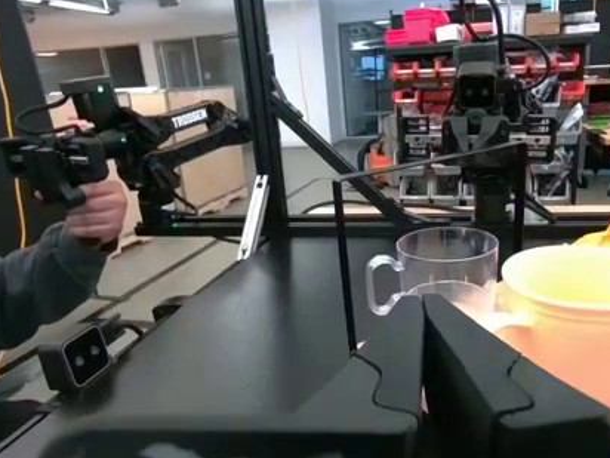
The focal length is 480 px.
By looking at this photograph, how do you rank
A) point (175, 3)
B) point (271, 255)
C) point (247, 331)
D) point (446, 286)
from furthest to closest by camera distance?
point (175, 3) → point (271, 255) → point (247, 331) → point (446, 286)

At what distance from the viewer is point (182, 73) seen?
4921 millimetres

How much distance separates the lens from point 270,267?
682mm

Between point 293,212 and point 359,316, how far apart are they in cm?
41.1

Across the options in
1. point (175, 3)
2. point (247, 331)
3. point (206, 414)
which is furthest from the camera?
point (175, 3)

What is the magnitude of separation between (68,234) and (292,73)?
4425 millimetres

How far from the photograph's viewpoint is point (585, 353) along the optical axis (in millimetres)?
219

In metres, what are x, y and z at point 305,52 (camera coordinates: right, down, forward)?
(0.022, -1.748, 4.789)

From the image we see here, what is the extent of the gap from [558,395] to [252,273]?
2.047 ft

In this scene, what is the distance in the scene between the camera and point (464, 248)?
34.3 centimetres

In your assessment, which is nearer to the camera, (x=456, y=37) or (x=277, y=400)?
(x=277, y=400)

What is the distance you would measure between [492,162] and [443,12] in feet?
6.418

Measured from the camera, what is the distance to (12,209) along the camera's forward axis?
240.7cm

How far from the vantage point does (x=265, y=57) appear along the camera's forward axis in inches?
29.50

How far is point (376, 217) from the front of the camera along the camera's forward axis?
0.803 meters

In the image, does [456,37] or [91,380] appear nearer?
[91,380]

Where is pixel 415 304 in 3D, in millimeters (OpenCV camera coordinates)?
(23, 15, 95)

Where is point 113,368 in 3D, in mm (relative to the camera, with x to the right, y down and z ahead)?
(-179, 132, 479)

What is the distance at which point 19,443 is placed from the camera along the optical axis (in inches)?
15.29

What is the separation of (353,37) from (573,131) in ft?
10.180

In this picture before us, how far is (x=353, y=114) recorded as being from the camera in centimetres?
490.8

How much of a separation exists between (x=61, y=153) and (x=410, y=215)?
493 millimetres

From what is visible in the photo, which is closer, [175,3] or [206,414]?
[206,414]
